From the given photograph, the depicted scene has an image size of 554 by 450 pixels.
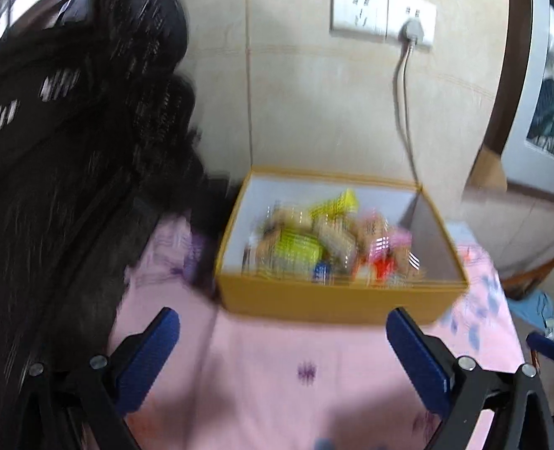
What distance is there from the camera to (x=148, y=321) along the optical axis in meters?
0.35

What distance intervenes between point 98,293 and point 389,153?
539mm

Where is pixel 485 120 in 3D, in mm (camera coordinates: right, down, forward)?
(416, -216, 355)

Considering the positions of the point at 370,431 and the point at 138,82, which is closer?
the point at 370,431

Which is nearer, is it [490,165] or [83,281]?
[83,281]

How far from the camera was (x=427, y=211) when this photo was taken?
39.1 centimetres

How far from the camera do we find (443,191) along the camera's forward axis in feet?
1.58

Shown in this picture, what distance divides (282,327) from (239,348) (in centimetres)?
7.0

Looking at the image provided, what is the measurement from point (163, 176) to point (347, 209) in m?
0.33

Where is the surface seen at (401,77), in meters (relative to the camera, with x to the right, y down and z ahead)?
(0.206, -0.250, 0.341)

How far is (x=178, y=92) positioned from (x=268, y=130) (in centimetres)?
17.5

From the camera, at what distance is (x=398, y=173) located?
468 millimetres

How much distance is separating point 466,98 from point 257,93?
38.7 cm

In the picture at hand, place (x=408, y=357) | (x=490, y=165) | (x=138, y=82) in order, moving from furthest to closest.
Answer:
(x=490, y=165) → (x=138, y=82) → (x=408, y=357)

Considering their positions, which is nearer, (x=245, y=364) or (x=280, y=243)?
(x=245, y=364)

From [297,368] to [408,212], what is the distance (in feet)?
1.16

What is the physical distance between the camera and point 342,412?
0.838ft

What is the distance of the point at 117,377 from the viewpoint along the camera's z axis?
0.06 m

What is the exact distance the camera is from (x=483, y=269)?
0.41 m

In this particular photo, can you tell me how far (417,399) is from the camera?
0.25 m

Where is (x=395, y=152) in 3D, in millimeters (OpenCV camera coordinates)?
(225, -141, 439)

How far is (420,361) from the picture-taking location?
2.84 inches

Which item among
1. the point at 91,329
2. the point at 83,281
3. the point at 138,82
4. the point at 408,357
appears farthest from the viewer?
the point at 138,82
